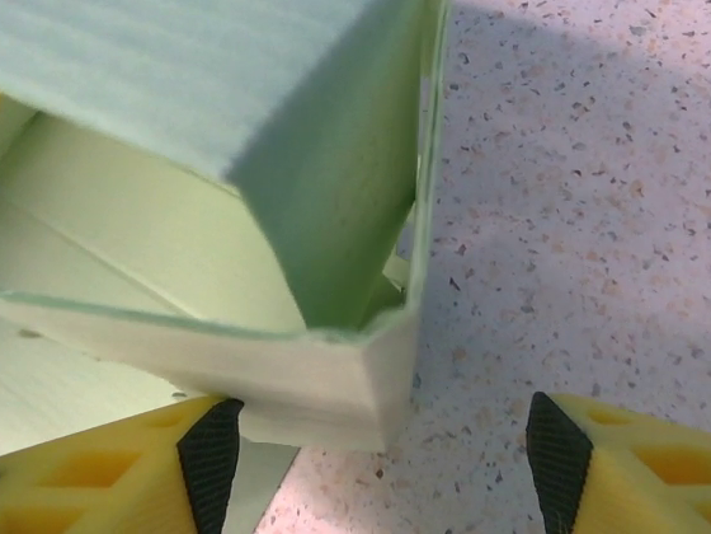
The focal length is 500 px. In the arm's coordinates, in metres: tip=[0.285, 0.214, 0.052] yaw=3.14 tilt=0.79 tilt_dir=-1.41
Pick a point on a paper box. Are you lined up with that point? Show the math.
Paper box: pixel (221, 223)
Going straight down, the gripper lands at: (407, 411)
Gap right in the picture ≈ -0.057 m
Gap up in the picture ≈ 0.056 m
Picture right, in the arm's axes = (cos(yaw), sin(yaw)) = (cos(3.14), sin(3.14)) = (-1.000, 0.002)
Picture up, in the arm's axes = (-sin(yaw), cos(yaw)) = (-0.002, -1.000)
Move = gap right * picture right + gap up * picture up = -0.057 * (-1.000, 0.002) + 0.056 * (-0.002, -1.000) = (0.057, -0.056) m
New position = tip + move = (0.285, 0.214) + (0.057, -0.056) = (0.342, 0.158) m
Length of the move = sqrt(0.057^2 + (-0.056)^2) = 0.080 m
Lined up (within 0.02 m)? 0.080 >= 0.02, so no
